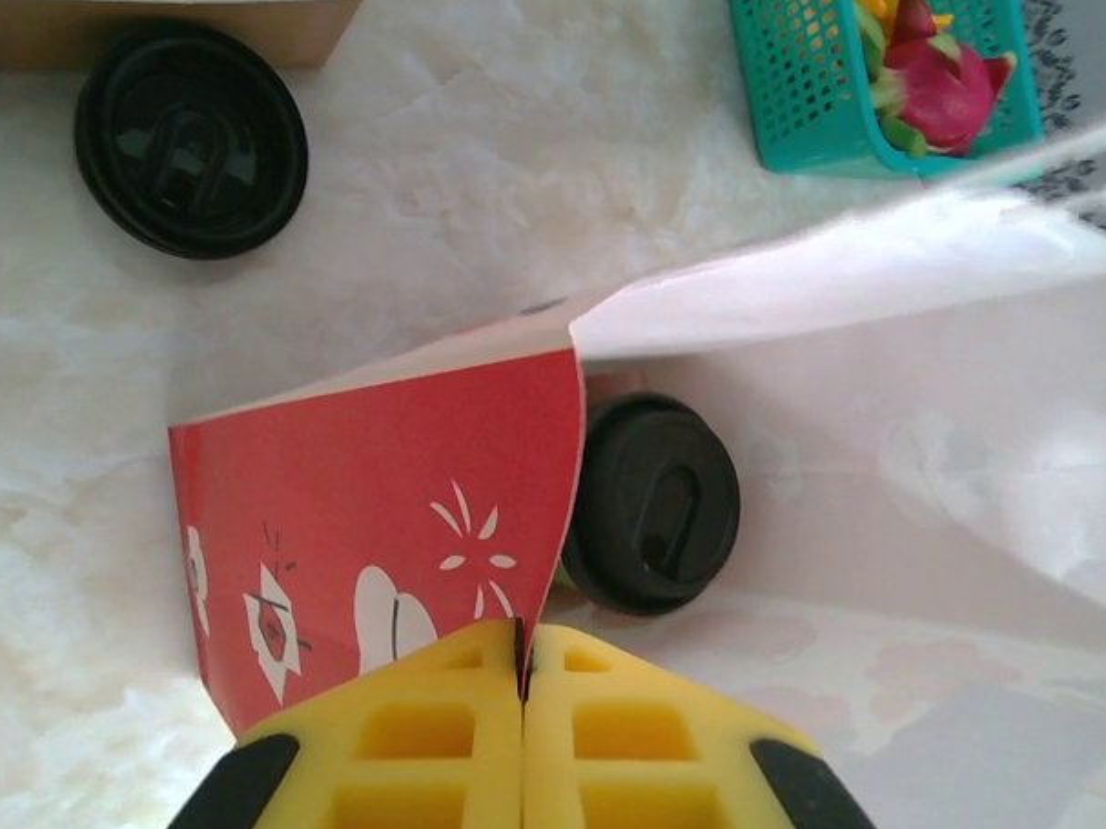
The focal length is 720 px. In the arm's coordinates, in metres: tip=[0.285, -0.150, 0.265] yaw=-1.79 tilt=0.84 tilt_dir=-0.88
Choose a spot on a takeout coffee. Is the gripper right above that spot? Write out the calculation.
Takeout coffee: at (651, 501)
Going straight down, the gripper lands at: (369, 618)
Error right in the picture ≈ 0.137 m
Error up in the picture ≈ 0.026 m
Picture right, in the arm's axes = (cos(yaw), sin(yaw)) = (cos(-1.79), sin(-1.79)) = (-0.217, -0.976)
Picture up, in the arm's axes = (-sin(yaw), cos(yaw)) = (0.976, -0.217)
Move = error right * picture right + error up * picture up = 0.137 * (-0.217, -0.976) + 0.026 * (0.976, -0.217) = (-0.004, -0.139) m
Target = tip + move = (0.285, -0.150) + (-0.004, -0.139) = (0.281, -0.289) m
Length of the move = sqrt((-0.004)^2 + (-0.139)^2) = 0.139 m
Lined up (within 0.02 m)? 0.139 >= 0.02, so no
